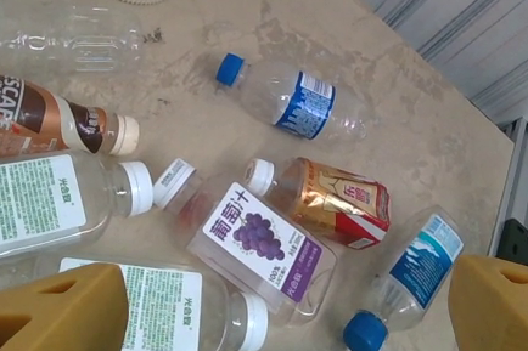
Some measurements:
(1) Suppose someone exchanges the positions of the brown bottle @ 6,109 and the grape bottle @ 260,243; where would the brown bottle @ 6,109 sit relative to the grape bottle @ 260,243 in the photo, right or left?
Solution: right
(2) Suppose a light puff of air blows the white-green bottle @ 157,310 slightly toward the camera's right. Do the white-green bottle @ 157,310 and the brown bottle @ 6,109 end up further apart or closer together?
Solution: further apart
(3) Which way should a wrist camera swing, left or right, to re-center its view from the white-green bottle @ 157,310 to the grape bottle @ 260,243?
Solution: right
